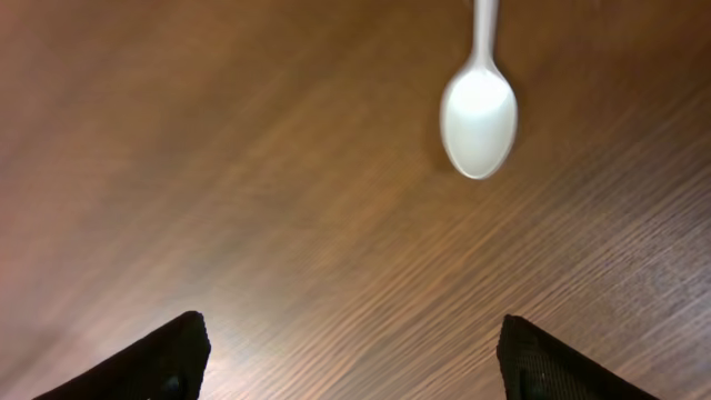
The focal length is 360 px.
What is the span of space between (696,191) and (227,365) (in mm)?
275

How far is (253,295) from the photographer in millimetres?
223

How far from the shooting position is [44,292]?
0.845 ft

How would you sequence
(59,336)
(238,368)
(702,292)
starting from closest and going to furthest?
1. (702,292)
2. (238,368)
3. (59,336)

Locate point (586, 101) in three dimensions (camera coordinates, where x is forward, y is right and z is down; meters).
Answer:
(0.187, 0.122, -0.051)

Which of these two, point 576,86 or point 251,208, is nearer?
point 576,86

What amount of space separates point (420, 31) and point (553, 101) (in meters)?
0.083

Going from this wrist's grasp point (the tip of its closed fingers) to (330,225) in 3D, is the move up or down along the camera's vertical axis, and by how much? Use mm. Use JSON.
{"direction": "up", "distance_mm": 19}

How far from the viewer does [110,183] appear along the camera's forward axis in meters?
0.249

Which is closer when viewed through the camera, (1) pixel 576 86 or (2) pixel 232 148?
(1) pixel 576 86

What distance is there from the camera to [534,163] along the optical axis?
0.191 meters

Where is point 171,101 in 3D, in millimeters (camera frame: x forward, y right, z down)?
(240, -121, -65)

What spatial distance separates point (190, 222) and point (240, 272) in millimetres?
48

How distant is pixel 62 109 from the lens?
10.21 inches

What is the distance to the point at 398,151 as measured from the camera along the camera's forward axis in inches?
8.15

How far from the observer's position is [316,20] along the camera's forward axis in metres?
0.220

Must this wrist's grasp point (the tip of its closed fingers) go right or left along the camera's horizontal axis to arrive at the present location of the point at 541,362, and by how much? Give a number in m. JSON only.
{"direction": "right", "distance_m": 0.039}

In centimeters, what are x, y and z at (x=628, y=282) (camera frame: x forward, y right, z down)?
(18.0, 13.9, 4.2)

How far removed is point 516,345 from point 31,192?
13.01 inches

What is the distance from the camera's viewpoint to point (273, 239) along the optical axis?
221mm

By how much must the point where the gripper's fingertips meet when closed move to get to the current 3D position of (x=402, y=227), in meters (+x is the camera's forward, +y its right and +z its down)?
(0.110, 0.029, -0.019)

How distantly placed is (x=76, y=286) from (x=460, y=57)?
29.7cm

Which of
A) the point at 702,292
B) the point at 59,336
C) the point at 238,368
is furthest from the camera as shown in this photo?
the point at 59,336

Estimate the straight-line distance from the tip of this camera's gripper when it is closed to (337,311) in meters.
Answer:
0.121

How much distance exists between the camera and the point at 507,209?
7.62 inches

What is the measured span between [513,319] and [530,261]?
4.53 inches

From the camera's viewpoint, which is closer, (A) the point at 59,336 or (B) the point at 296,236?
(B) the point at 296,236
